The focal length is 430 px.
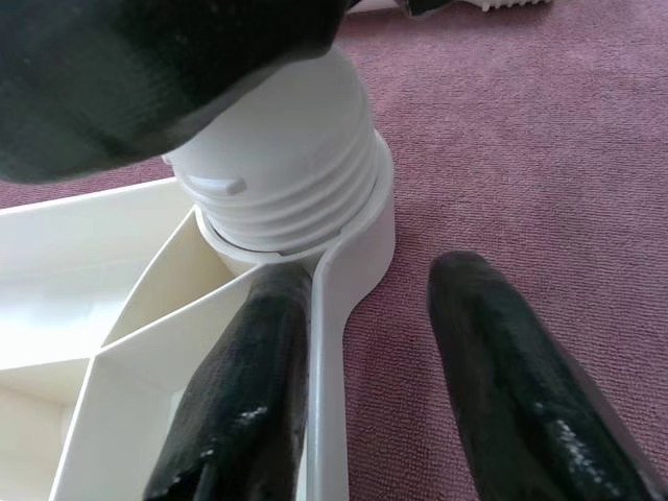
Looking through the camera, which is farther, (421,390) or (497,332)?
(421,390)

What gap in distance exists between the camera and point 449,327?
0.081 meters

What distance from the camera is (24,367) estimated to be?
12.3 cm

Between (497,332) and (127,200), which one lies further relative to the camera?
(127,200)

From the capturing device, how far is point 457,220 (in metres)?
0.143

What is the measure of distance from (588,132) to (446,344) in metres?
0.114

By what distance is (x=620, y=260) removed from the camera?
0.402 ft

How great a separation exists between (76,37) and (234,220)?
0.178ft

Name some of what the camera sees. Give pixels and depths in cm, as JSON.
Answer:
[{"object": "corner socket", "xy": [360, 223], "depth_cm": 10.4}]

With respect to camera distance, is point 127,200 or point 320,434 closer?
point 320,434

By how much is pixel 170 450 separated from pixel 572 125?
16.4cm

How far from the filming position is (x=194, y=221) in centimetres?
12.8

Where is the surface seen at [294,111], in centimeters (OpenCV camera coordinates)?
(-0.8, -2.6, 8.0)

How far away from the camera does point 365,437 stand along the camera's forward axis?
10.9cm

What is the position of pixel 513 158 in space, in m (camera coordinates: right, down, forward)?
(0.063, -0.033, 0.153)

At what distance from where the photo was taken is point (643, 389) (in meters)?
0.103

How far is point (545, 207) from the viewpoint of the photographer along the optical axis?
138 millimetres

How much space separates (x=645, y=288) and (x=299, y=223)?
9.7cm
